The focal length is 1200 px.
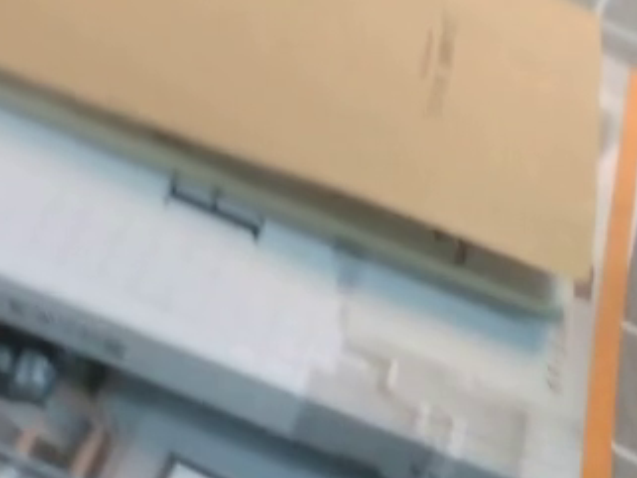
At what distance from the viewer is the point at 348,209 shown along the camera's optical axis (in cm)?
32.4

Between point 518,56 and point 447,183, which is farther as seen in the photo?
point 518,56

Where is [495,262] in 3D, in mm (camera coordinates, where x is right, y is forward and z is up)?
(48, 327, -6)

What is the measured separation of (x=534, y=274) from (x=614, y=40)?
0.173 meters

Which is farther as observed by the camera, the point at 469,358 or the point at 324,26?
the point at 324,26

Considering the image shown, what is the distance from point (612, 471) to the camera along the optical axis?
33.0cm

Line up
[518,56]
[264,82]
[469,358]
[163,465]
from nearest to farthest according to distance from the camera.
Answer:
[163,465], [469,358], [264,82], [518,56]

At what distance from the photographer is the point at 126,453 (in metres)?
0.283

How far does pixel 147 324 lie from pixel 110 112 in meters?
0.061

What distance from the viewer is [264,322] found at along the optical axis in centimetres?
29.9

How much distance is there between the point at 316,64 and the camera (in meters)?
0.350

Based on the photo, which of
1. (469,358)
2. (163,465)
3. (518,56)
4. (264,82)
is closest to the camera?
(163,465)

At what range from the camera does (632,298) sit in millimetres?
378

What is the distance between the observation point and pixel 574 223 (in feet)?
1.110

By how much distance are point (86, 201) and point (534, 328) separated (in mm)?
124

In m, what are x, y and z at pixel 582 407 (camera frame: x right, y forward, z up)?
(0.069, 0.313, -0.044)

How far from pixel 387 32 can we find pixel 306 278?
0.096 m

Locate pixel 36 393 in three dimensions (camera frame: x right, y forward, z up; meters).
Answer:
(-0.067, 0.286, -0.037)

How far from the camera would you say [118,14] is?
1.107 ft

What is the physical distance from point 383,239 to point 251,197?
0.038 m

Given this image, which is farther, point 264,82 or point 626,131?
point 626,131

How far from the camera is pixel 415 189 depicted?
1.072ft
